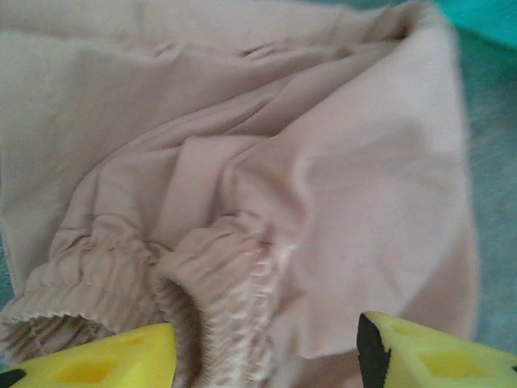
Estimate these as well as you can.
lateral delta fingertips to the pink cloth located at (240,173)
Use inches.
Answer: Left 0.4 inches
How far past the fingertips, in the pointing direction, is the pink cloth in inches?
Answer: 2.7 inches
